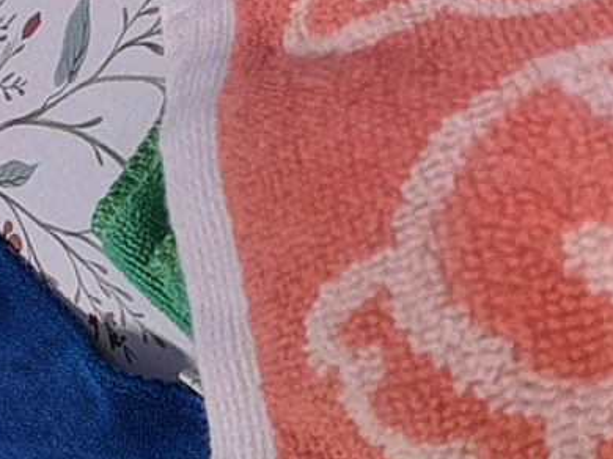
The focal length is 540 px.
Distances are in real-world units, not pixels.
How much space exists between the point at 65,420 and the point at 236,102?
112mm

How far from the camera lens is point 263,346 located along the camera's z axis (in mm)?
65

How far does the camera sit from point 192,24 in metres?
0.10

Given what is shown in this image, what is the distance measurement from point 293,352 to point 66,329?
9.9cm

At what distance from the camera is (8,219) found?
146 millimetres

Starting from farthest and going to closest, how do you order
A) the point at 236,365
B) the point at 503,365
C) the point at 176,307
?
the point at 176,307
the point at 236,365
the point at 503,365

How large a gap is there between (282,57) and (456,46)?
2.8 centimetres

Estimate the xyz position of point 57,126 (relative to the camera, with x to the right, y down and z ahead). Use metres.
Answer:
(-0.069, -0.029, 0.136)

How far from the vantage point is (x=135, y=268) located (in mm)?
106

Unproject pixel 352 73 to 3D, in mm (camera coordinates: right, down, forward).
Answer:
(6, -20, 66)

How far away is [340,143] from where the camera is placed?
0.201 feet

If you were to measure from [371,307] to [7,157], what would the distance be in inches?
5.46

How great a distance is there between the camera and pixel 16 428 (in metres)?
0.15

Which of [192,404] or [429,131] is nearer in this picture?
[429,131]

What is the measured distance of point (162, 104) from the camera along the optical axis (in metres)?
0.12

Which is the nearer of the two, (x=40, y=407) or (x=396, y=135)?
(x=396, y=135)

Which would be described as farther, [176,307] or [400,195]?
[176,307]

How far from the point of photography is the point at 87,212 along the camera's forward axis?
13.1 cm

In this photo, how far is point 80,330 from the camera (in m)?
0.13

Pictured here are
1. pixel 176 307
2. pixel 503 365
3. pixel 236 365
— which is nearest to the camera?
pixel 503 365

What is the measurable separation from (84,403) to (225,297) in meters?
0.09

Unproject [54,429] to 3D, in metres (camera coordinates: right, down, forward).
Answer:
(-0.075, 0.059, 0.140)

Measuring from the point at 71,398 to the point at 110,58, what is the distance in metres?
0.09
